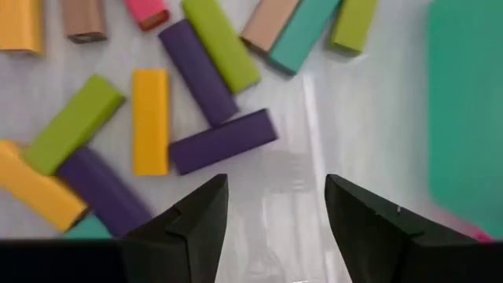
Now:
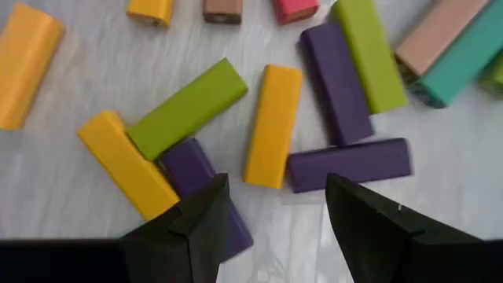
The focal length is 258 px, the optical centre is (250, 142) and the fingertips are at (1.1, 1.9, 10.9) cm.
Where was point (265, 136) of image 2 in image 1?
[143, 132]
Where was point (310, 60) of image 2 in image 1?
[173, 58]
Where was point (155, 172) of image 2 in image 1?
[54, 185]
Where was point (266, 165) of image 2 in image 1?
[150, 157]
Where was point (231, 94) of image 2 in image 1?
[106, 103]
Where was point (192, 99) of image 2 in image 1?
[73, 115]
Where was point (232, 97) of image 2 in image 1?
[108, 105]
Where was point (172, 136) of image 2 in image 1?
[63, 150]
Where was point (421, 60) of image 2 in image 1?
[266, 39]
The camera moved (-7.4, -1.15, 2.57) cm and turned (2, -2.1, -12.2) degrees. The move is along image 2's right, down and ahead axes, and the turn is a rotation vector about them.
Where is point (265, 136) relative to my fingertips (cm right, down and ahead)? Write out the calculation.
Same point in image 1: (143, 132)
Lens distortion: small
Without the rotation = (143, 132) rotated by (-2, 2.1, 12.2) degrees = (158, 120)
Shift in x = 158 - 265 = -107 px
Pixels from centre = 158 - 250 = -92 px
Depth = (focal length * move right - pixels from centre * move ahead) / shift = (258 * (-7.4) - (-92) * 2.57) / (-107) = (-1909.2 - (-236.44)) / (-107) = -1672.76 / (-107) = 15.6 cm
Right of the camera = (x - centre x) * depth / focal length = (265 - 250) * 15.6 / 258 = 0.9 cm
Down from the camera = (y - centre y) * depth / focal length = (136 - 142) * 15.6 / 258 = -0.4 cm
From the fingertips = (right, down, depth) - fingertips = (0.9, -0.4, 15.6) - (1.1, 1.9, 10.9) = (-0.2, -2.3, 4.7) cm
Between the fingers? no
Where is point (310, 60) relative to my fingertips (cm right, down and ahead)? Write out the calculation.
Same point in image 1: (173, 58)
Lens distortion: small
Without the rotation = (173, 58) rotated by (-2, 2.1, 12.2) degrees = (202, 55)
Shift in x = 202 - 310 = -108 px
Pixels from centre = 202 - 250 = -48 px
Depth = (focal length * move right - pixels from centre * move ahead) / shift = (258 * (-7.4) - (-48) * 2.57) / (-108) = (-1909.2 - (-123.36)) / (-108) = -1785.84 / (-108) = 16.5 cm
Right of the camera = (x - centre x) * depth / focal length = (310 - 250) * 16.5 / 258 = 3.8 cm
Down from the camera = (y - centre y) * depth / focal length = (60 - 142) * 16.5 / 258 = -5.2 cm
From the fingertips = (right, down, depth) - fingertips = (3.8, -5.2, 16.5) - (1.1, 1.9, 10.9) = (2.7, -7.1, 5.6) cm
Between the fingers? no
